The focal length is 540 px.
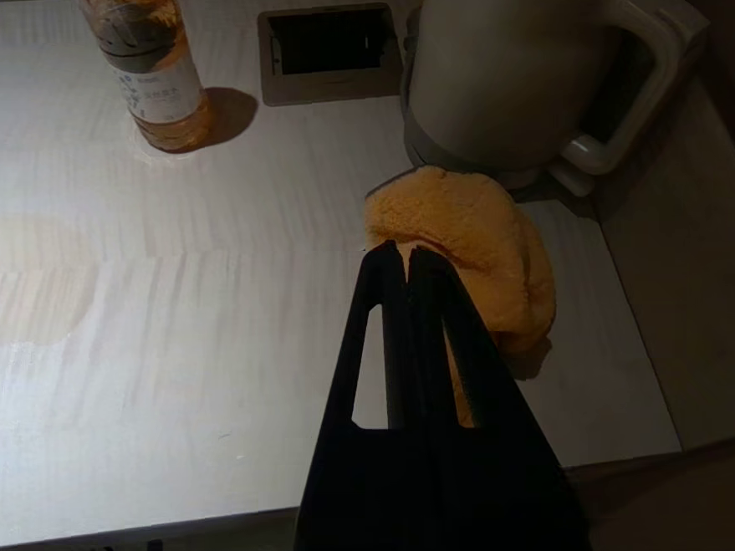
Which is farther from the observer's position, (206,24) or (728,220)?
(206,24)

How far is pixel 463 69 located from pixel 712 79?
144mm

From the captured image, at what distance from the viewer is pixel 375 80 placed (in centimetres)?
52.1

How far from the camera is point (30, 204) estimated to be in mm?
453

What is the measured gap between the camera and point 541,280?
14.08 inches

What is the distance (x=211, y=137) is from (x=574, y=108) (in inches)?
12.10

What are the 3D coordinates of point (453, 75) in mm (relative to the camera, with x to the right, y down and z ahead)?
(57, -134, 365)

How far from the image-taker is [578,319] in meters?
0.405

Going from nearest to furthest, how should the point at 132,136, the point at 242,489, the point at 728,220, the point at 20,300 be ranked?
1. the point at 728,220
2. the point at 242,489
3. the point at 20,300
4. the point at 132,136

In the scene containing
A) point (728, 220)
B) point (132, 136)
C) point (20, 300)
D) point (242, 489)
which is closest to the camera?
point (728, 220)

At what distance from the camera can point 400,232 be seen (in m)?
0.364

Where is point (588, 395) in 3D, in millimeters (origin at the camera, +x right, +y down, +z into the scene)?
(156, 86, 381)

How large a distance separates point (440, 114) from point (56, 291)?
1.064 ft

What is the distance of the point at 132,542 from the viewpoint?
1.160 feet

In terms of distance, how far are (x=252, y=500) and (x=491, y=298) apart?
0.204 meters

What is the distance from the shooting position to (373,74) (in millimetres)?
523

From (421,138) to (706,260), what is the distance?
0.744 ft

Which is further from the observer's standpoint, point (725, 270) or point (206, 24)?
point (206, 24)

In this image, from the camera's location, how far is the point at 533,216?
44.8 centimetres

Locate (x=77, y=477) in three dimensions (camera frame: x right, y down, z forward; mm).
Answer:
(-195, 136, 356)

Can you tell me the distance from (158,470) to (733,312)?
370 millimetres

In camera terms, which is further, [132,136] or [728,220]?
[132,136]

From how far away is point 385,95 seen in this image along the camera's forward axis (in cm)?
51.5
